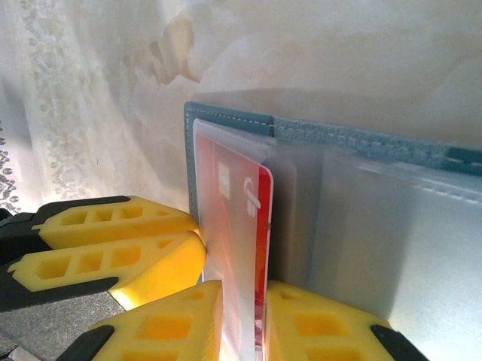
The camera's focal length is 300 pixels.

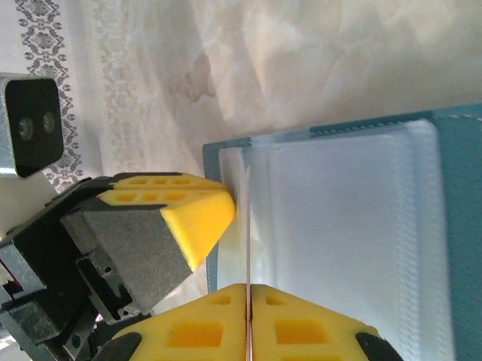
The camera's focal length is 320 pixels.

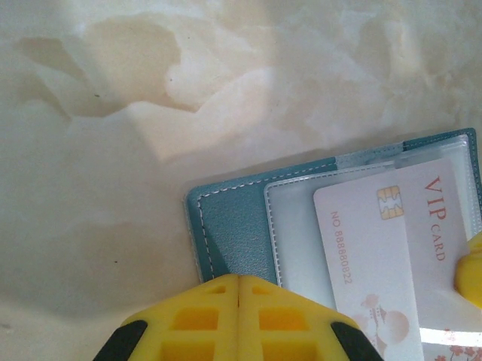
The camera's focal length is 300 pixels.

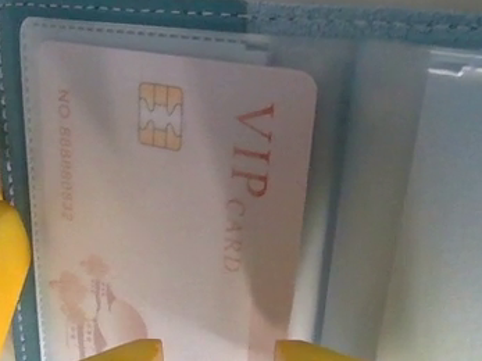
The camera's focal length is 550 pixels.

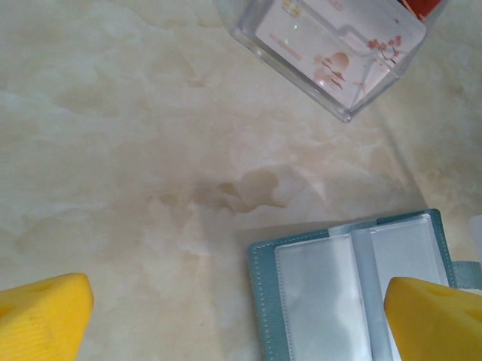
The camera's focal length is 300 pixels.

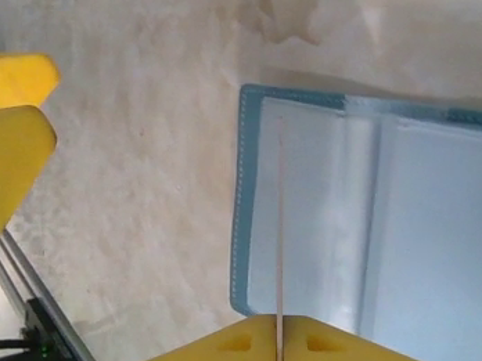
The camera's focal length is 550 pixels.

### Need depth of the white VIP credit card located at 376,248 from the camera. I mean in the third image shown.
around 10.4cm

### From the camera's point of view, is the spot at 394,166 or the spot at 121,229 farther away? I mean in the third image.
the spot at 394,166

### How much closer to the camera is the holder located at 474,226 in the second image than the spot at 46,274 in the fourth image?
5.2cm

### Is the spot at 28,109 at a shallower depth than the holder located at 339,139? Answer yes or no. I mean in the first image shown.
no

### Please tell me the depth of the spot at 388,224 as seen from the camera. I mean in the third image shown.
around 10.5cm

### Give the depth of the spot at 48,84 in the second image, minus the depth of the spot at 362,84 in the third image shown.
3.3cm

